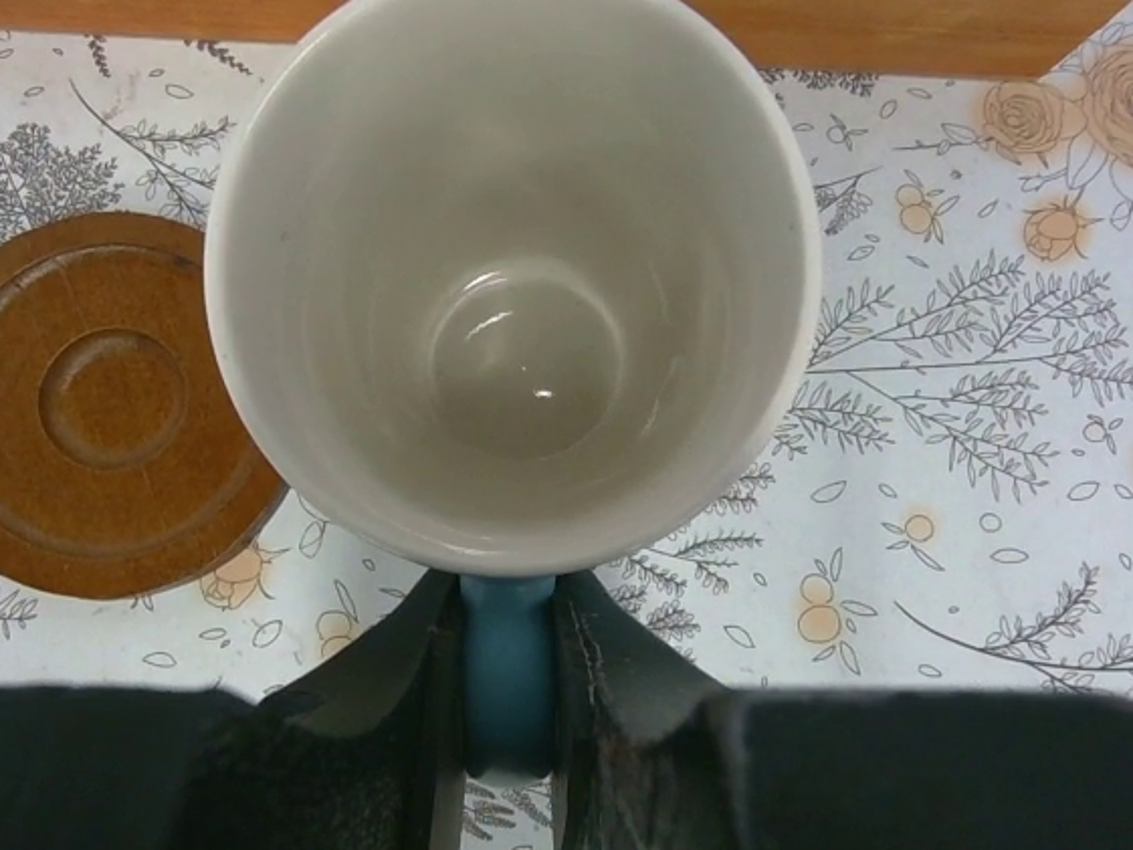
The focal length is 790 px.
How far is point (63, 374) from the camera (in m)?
0.22
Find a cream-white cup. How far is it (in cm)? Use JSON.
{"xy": [513, 239], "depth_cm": 15.7}
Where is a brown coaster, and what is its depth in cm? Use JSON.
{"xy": [83, 451], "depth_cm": 21.9}
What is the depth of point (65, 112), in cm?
23.9
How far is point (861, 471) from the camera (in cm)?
23.6
